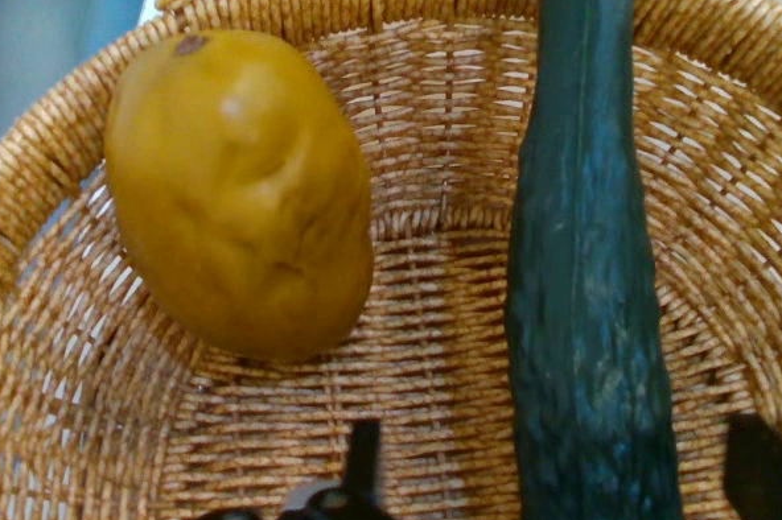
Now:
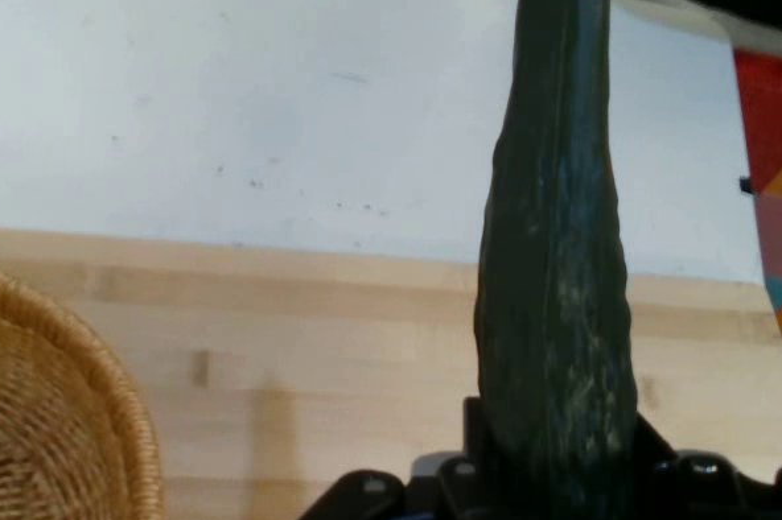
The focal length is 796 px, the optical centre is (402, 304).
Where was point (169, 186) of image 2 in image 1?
out of view
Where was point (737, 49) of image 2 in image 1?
out of view
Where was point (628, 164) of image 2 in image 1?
out of view
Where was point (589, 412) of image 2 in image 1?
moved
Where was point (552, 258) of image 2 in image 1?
moved
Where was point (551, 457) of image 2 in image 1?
moved
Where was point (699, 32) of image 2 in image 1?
out of view
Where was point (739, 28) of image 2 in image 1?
out of view
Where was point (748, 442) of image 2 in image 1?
out of view
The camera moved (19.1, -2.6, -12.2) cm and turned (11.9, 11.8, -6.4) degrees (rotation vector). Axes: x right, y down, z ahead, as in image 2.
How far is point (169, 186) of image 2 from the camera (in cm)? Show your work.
Match in image 1: out of view, so can't triangulate
Depth by eye ≈ 49.0 cm
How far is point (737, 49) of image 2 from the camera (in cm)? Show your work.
Match in image 1: out of view, so can't triangulate
Depth by eye ≈ 66.4 cm
